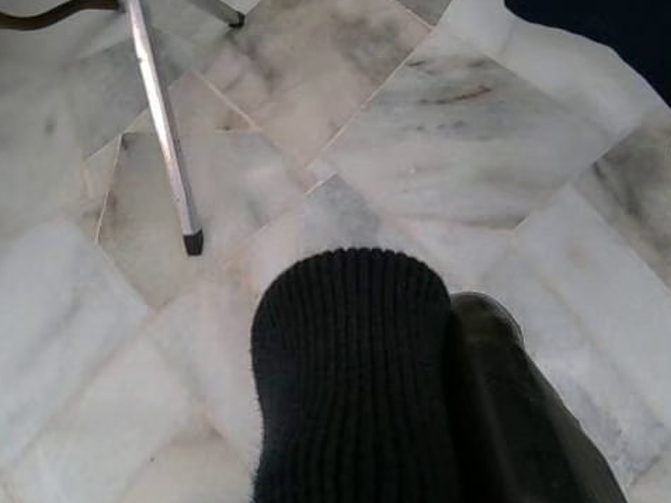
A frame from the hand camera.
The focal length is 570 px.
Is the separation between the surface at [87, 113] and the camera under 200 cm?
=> Yes
